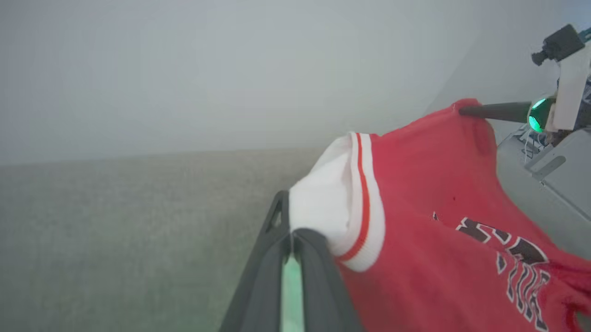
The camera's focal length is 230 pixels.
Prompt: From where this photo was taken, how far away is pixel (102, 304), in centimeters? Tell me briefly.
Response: Pixel (102, 304) appears at a camera distance of 15.1 centimeters.

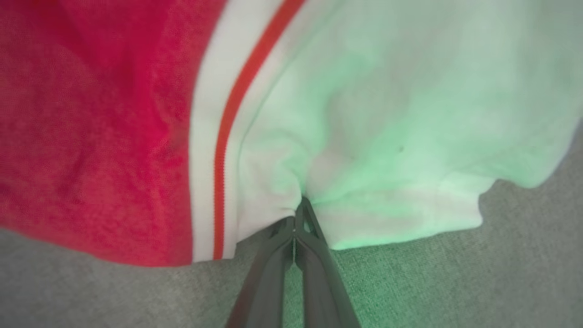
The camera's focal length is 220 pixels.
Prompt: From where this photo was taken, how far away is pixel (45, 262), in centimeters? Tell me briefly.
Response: Pixel (45, 262) appears at a camera distance of 8.5 centimeters.

